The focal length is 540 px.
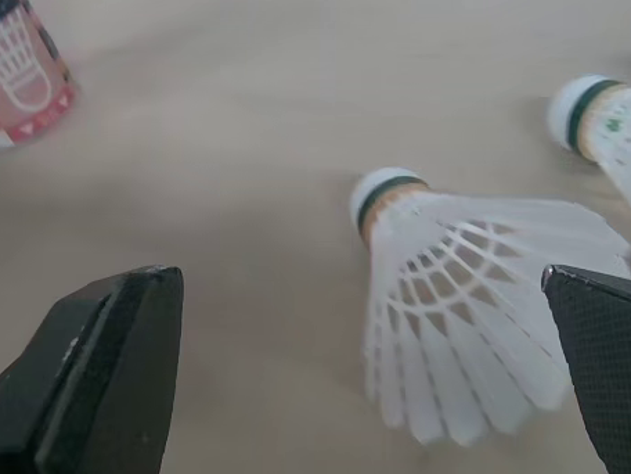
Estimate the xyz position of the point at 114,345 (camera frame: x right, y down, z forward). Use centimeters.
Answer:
(-2.5, 1.3, 6.7)

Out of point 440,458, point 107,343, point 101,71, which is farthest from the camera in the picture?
point 101,71

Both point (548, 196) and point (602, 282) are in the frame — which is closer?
point (602, 282)

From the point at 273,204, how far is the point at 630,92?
117 mm

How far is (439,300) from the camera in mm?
154

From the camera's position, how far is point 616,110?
0.526 ft

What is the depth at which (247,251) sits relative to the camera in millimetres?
179

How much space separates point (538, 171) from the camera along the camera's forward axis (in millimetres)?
181

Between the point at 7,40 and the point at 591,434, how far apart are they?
257 millimetres

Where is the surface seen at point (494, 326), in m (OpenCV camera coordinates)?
(0.048, 0.024, 0.147)

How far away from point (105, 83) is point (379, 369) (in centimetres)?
21.4

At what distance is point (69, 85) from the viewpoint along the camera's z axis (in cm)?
27.0

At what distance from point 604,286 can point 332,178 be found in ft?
0.401

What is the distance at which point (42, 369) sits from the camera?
61 millimetres

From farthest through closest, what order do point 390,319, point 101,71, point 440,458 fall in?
1. point 101,71
2. point 390,319
3. point 440,458

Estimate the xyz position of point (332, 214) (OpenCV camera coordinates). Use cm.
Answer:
(0.6, -0.8, 18.4)

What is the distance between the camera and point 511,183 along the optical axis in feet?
0.591

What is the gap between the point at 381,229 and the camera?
15.7 cm

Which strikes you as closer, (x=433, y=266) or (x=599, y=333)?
(x=599, y=333)

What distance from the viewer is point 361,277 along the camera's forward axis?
165 millimetres

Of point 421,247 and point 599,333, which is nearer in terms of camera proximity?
point 599,333

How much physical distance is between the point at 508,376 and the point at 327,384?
0.149ft

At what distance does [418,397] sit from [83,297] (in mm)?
90
